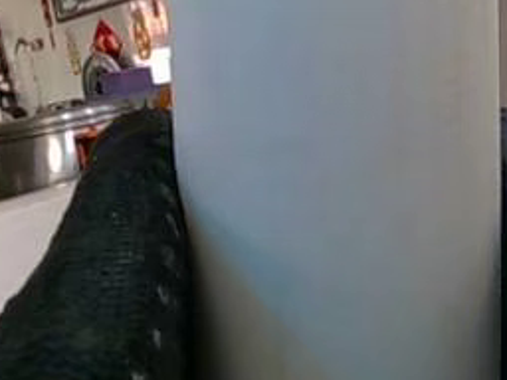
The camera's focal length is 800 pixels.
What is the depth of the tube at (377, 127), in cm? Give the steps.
True span ≈ 2.9 cm
Endpoints: (174, 131), (497, 126)
Apparent span = √((497 − 174)² + (131 − 126)²) = 323 px
Depth = focal length × true span ÷ apparent span = 800 × 2.9 ÷ 323 = 7.2 cm
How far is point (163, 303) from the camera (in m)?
0.065
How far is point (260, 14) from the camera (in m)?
0.067
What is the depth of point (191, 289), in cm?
7.3
